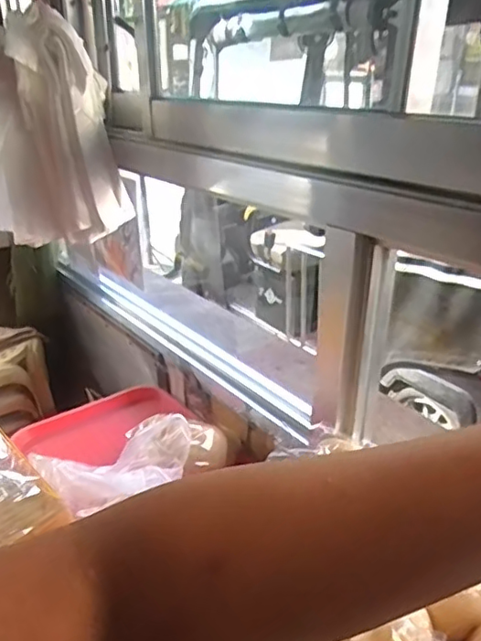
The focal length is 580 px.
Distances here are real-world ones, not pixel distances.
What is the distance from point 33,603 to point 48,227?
3.036 ft

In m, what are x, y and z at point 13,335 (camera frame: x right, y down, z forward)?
(-0.567, 0.037, 1.389)

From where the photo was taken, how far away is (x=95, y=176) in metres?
1.030

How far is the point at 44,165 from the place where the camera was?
0.994 m

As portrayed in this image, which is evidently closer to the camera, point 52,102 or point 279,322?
point 52,102

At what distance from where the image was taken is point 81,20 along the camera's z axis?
1.151 metres

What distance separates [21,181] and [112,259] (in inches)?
10.07

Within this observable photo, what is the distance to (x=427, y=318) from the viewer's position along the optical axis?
6.219 feet

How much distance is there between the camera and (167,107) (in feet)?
3.229

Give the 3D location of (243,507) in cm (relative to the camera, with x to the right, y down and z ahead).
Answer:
(0.1, 7.0, 21.2)

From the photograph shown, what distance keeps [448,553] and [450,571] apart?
1.1 centimetres

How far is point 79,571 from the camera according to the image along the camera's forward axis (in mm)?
197

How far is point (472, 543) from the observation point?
0.220 metres

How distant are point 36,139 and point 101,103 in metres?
0.170

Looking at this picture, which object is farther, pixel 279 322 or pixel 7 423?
pixel 279 322

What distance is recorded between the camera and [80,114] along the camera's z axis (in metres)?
0.969

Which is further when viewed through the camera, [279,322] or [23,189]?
[279,322]

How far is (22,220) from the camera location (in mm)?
1004

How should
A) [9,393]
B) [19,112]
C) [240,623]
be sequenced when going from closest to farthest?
[240,623], [19,112], [9,393]

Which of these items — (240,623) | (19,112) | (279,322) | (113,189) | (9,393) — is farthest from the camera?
(279,322)

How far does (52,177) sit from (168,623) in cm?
93.8

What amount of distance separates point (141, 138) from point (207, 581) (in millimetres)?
931

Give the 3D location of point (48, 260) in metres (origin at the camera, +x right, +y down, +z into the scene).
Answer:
(-0.475, -0.147, 1.401)
